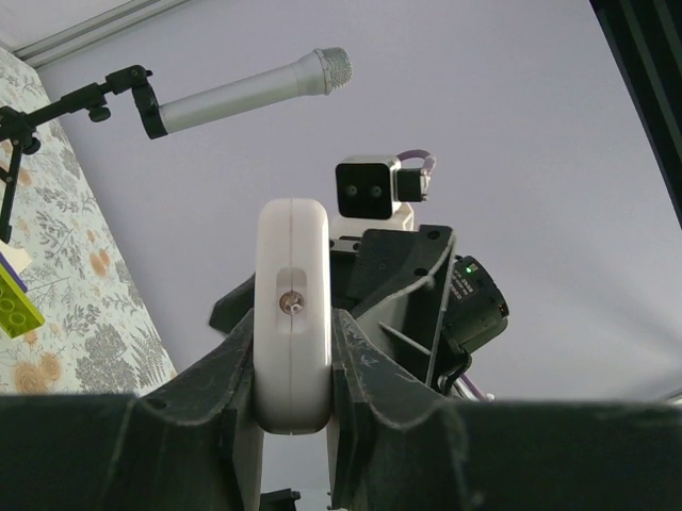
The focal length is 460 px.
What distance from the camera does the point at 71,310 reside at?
526 millimetres

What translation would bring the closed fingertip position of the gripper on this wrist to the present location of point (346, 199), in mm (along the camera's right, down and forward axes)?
(17, -60, 183)

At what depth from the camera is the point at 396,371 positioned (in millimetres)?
97

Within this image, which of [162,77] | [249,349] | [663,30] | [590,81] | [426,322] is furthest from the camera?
[663,30]

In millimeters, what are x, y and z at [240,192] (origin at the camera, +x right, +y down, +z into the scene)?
(-181, -113, 810)

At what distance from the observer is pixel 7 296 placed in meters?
0.388

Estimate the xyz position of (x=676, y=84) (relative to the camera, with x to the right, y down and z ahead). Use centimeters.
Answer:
(150.6, -77.1, 216.9)

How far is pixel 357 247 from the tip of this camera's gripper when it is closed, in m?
0.160

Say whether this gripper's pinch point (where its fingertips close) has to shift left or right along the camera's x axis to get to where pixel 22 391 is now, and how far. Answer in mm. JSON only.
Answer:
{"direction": "left", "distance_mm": 273}

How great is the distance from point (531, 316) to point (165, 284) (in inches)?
26.39

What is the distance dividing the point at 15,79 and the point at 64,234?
0.267 metres

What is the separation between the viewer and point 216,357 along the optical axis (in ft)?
0.327

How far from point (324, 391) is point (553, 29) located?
950 mm

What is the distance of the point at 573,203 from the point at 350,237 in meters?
0.691

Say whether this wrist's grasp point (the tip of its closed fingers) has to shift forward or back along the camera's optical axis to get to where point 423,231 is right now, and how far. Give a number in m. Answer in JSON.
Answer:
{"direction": "forward", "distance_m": 0.130}

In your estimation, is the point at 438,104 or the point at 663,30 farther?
the point at 663,30

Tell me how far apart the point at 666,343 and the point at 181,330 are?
2.962ft

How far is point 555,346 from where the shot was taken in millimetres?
876

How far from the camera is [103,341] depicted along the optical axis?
0.571 meters

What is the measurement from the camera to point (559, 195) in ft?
2.829

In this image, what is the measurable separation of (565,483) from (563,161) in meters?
0.932

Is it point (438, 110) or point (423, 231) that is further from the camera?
point (438, 110)

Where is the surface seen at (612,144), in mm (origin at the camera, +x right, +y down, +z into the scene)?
(491, -202, 866)

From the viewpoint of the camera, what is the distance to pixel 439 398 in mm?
82

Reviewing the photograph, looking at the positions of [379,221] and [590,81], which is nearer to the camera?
[379,221]

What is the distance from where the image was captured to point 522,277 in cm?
86.4

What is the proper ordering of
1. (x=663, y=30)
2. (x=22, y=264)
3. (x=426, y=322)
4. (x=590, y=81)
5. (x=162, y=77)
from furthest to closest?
(x=663, y=30) → (x=590, y=81) → (x=162, y=77) → (x=22, y=264) → (x=426, y=322)
